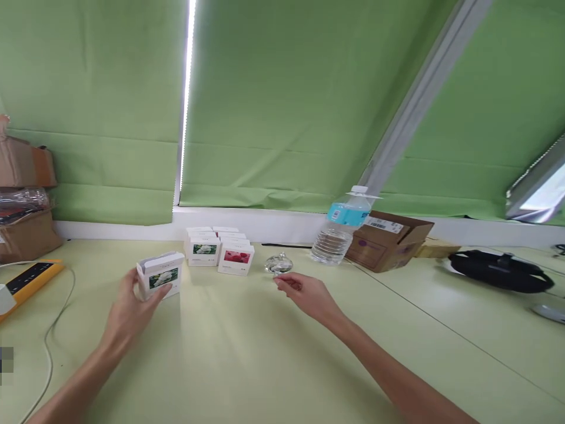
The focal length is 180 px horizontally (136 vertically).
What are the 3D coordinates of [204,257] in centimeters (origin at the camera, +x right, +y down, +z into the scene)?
(-20.2, 16.6, 46.5)

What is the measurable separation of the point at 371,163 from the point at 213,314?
0.812 metres

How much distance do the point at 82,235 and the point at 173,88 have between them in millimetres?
629

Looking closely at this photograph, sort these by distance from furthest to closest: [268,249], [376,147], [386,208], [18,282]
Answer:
1. [386,208]
2. [376,147]
3. [268,249]
4. [18,282]

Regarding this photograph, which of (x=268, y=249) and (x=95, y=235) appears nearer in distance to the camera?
(x=95, y=235)

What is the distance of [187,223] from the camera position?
54.1 cm

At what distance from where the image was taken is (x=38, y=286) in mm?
225

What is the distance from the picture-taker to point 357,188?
60.6 centimetres

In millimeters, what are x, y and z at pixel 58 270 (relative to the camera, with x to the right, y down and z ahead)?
(-493, 185, 267)

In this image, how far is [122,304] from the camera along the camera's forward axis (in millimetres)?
220

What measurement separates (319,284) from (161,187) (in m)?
0.482

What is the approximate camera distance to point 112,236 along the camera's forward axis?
44.6 cm

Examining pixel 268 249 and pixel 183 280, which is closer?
pixel 183 280

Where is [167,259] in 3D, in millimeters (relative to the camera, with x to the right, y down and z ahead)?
(-205, 120, 296)

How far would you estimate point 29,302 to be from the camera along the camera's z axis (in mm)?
204

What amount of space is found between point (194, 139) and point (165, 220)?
0.364 meters

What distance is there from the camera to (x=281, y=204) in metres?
0.789

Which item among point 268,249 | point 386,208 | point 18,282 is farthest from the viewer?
point 386,208

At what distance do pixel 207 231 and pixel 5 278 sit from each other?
1.552ft

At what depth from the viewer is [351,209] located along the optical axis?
60.5 centimetres

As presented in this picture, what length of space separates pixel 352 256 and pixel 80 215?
0.890 m

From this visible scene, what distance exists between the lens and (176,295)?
1.176ft

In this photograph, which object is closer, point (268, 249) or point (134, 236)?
point (134, 236)
